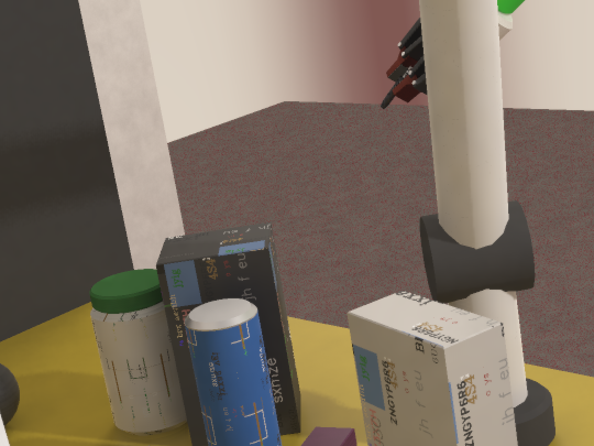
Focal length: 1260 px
[request] Distance of point (405, 73) from the lens? Give it in millimeters. Format: JSON
[reply] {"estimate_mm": 1251}
[request] What is the depth separation between the can located at (235, 394) and point (311, 408), the farther of the two? Give it in millimeters. Format: JSON
[reply] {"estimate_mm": 146}
[request] If I'm looking through this camera, how far away is the jar located at (136, 352)? Give it in millimeters. Format: JSON
[reply] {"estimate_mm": 1010}
[request] What depth does the camera see point (62, 9) at? Give it in millimeters. Format: JSON
[reply] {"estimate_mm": 1331}
